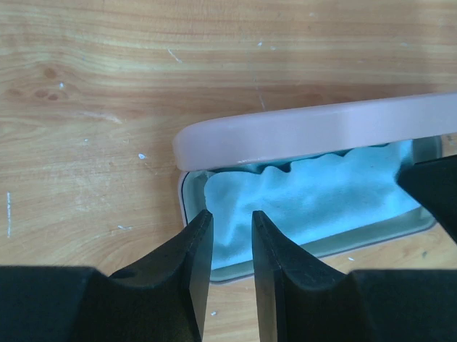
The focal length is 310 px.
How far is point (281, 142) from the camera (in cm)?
9.3
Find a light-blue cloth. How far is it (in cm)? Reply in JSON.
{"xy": [337, 194], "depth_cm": 18.9}
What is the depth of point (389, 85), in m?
0.19
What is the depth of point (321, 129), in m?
0.10
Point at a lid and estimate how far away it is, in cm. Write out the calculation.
Pixel: (275, 135)
Endpoints: (351, 102), (357, 147)
Span in pixels = √((357 − 351)² + (147 − 102)²) = 45 px
Physical span ≈ 1.4 cm
Distance from the camera = focal length × physical span ÷ span in pixels = 310 × 1.4 ÷ 45 = 9.6 cm
